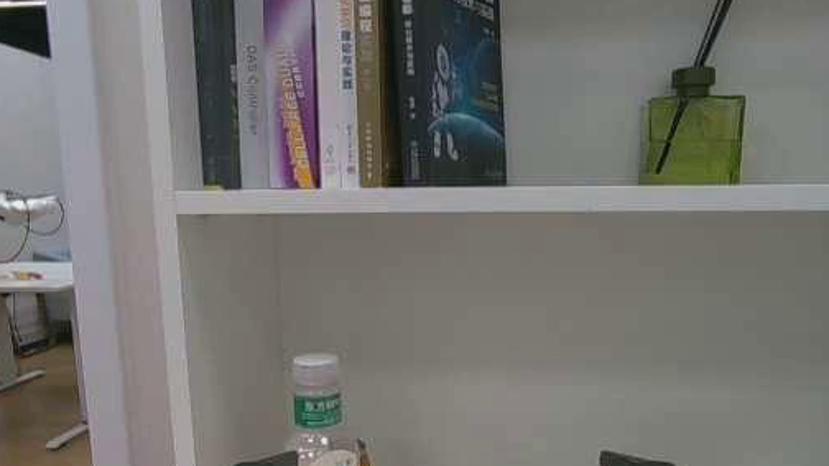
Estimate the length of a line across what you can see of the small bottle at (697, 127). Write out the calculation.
True size: about 8.9 cm
Edges: (649, 124), (742, 130)
Size in pixels = sqrt((742 - 649)^2 + (130 - 124)^2) = 93 px
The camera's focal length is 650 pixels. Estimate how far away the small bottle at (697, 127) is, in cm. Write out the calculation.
Distance = focal length * true size / size in pixels = 650 * 8.9 / 93 = 62.2 cm
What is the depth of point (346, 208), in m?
0.414
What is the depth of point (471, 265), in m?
0.728
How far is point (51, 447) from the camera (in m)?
2.918
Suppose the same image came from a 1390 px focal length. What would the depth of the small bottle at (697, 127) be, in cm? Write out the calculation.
Distance = focal length * true size / size in pixels = 1390 * 8.9 / 93 = 133.0 cm
